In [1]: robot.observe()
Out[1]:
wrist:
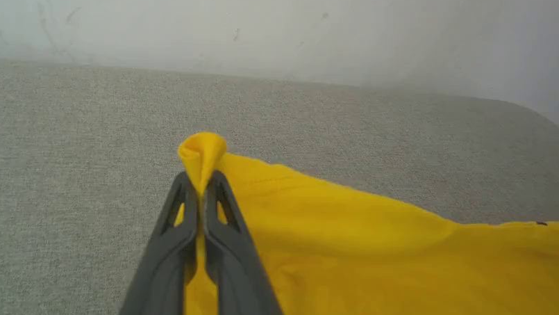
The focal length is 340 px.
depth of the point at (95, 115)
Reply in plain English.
Around 0.283 meters.
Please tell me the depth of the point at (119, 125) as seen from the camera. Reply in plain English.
I'd say 0.282 meters.
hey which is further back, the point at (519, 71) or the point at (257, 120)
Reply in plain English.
The point at (519, 71), it's more distant.
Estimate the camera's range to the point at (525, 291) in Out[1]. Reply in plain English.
Roughly 0.300 meters from the viewpoint.
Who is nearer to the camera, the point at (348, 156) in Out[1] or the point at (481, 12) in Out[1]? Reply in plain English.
The point at (348, 156) in Out[1].
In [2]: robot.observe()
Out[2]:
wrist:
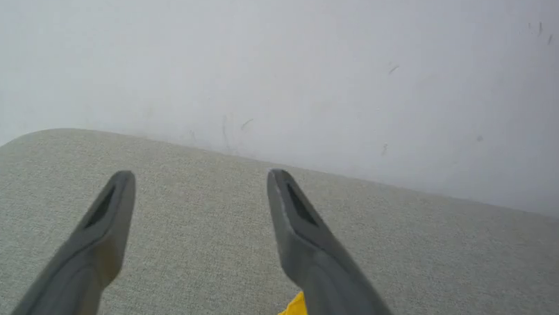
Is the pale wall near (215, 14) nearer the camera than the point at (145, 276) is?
No
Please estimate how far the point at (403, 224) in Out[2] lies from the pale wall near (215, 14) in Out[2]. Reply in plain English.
Roughly 0.382 meters in a straight line.
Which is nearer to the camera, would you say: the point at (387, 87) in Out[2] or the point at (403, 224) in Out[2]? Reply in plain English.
The point at (403, 224) in Out[2] is closer to the camera.
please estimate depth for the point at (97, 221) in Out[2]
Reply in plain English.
0.079 meters, roughly.
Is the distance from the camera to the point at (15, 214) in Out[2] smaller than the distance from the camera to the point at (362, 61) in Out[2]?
Yes
